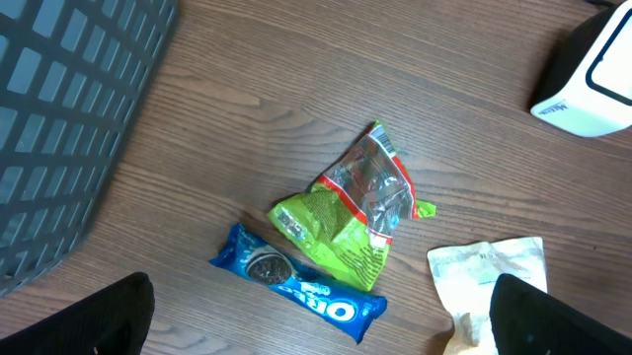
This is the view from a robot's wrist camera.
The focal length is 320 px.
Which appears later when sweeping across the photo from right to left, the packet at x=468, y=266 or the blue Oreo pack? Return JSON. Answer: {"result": "the blue Oreo pack"}
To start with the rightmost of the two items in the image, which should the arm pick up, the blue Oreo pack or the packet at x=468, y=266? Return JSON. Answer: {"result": "the packet"}
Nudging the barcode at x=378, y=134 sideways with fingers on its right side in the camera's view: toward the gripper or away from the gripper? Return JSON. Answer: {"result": "toward the gripper"}
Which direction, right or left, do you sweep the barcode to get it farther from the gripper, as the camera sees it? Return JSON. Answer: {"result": "right"}
